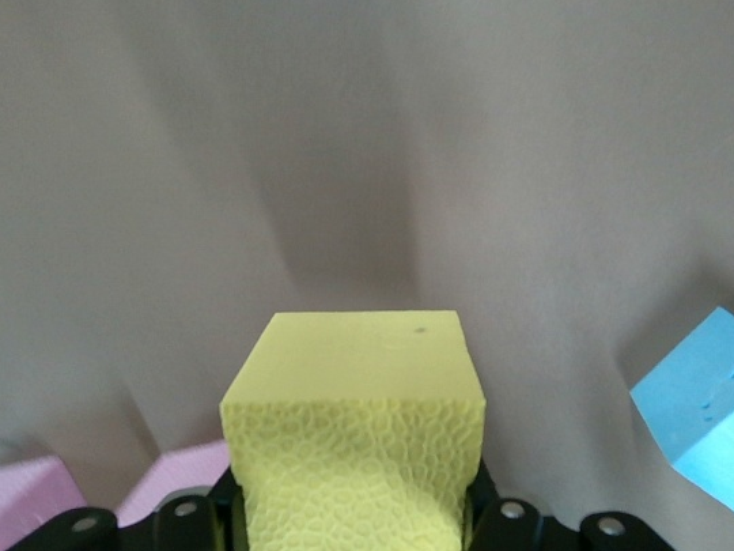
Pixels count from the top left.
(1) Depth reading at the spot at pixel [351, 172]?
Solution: 25.2 cm or so.
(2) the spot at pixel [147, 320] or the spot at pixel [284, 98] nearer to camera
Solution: the spot at pixel [284, 98]
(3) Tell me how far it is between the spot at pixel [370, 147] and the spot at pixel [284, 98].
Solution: Estimated: 4.5 cm.
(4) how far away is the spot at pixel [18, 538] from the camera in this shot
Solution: Around 30.8 cm.
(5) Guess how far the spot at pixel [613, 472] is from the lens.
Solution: Depth: 27.8 cm.
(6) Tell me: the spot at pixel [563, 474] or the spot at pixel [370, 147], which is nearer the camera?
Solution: Looks like the spot at pixel [370, 147].
